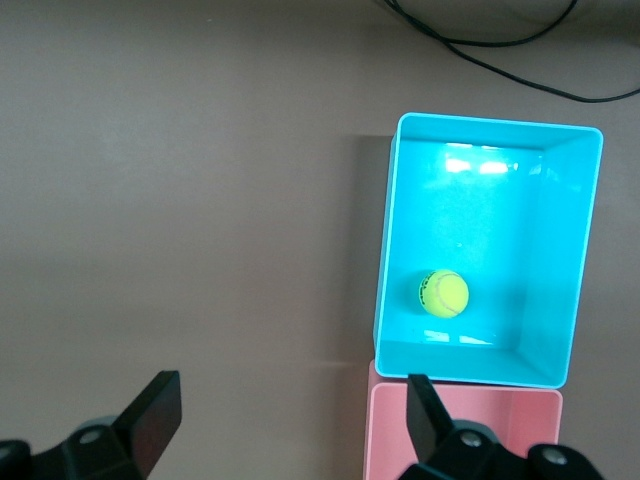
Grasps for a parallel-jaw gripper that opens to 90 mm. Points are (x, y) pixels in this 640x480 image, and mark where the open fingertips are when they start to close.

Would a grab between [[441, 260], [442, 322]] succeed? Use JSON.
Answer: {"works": true}

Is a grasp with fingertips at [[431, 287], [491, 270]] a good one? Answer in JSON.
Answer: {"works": false, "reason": "finger_hits_object"}

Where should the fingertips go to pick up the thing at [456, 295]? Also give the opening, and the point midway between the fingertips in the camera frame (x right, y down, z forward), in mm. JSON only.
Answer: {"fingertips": [[422, 316], [460, 268]], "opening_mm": 85, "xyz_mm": [164, 70, 533]}

